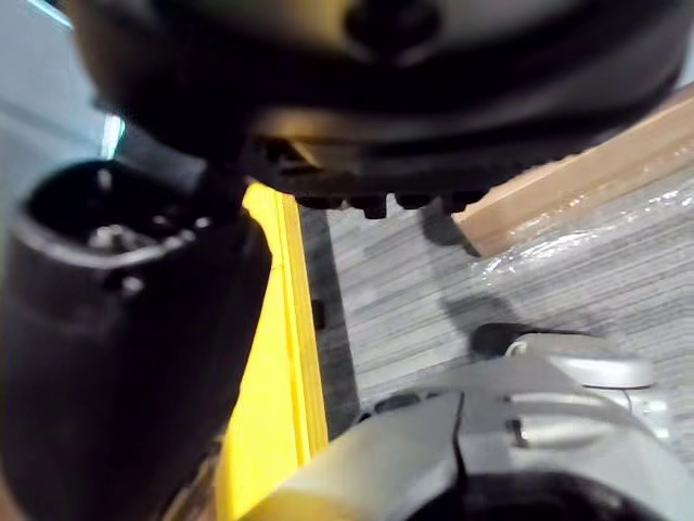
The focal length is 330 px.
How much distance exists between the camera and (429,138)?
0.201ft

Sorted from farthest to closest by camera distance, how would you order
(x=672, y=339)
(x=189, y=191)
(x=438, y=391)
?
(x=672, y=339), (x=438, y=391), (x=189, y=191)

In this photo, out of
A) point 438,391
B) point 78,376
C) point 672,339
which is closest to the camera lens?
point 78,376

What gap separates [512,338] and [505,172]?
22.42 inches

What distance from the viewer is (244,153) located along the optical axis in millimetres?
62

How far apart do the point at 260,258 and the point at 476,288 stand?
23.70 inches

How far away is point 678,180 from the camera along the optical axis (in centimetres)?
51.7

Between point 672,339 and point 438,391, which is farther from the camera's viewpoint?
point 672,339

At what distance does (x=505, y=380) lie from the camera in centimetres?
12.7

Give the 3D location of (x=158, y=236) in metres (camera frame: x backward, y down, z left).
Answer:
(-0.051, -0.005, 0.030)

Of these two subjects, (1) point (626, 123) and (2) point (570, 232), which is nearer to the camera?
(1) point (626, 123)

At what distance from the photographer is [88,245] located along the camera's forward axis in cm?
4.4

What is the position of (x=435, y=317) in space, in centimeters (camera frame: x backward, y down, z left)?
(-64.0, 9.6, -15.6)

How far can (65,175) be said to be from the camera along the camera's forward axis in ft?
0.165

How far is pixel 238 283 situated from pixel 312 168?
0.029 metres

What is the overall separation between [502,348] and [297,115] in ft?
1.993

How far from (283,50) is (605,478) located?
0.089 meters

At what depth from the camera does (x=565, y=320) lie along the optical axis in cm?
54.3

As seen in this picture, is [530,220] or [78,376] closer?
[78,376]

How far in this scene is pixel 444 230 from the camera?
2.210 feet

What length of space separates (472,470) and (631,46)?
75 millimetres

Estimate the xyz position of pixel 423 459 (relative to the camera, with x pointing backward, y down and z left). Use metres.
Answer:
(-0.067, 0.039, -0.014)

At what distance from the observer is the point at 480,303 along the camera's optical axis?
23.92 inches
